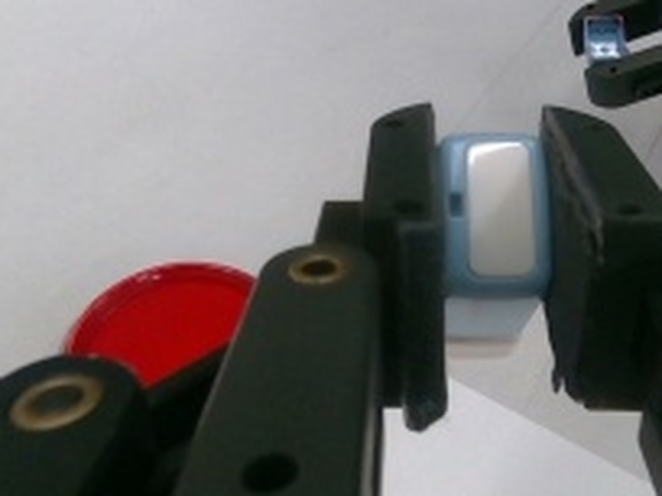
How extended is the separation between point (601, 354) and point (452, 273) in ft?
0.079

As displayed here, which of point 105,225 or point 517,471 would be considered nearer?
point 517,471

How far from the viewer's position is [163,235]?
29.6 cm

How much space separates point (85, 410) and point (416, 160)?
54 mm

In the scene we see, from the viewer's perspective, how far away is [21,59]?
1.170 feet

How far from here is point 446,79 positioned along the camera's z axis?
377 millimetres

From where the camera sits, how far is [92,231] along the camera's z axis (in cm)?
29.5

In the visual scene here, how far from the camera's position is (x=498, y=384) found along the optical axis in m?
0.261

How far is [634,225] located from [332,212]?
0.041m

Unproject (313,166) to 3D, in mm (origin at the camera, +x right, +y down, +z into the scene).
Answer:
(-7, -37, 327)

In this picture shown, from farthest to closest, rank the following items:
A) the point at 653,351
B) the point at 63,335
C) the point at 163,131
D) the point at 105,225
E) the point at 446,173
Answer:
the point at 163,131
the point at 105,225
the point at 63,335
the point at 446,173
the point at 653,351

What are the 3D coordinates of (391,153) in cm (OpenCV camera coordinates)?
(0.9, -1.4, 10.1)

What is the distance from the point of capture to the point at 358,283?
0.252 feet

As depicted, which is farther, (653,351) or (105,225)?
(105,225)

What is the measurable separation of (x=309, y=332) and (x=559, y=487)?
200 millimetres

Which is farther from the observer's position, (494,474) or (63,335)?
(63,335)

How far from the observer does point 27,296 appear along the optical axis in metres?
0.274

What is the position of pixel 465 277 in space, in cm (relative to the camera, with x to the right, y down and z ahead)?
(2.0, 0.4, 10.0)

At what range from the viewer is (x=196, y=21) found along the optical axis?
0.389 m

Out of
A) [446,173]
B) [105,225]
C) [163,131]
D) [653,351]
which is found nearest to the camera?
[653,351]

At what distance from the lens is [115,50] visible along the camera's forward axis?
0.367 metres

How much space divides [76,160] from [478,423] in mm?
201

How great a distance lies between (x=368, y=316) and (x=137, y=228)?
24.0cm
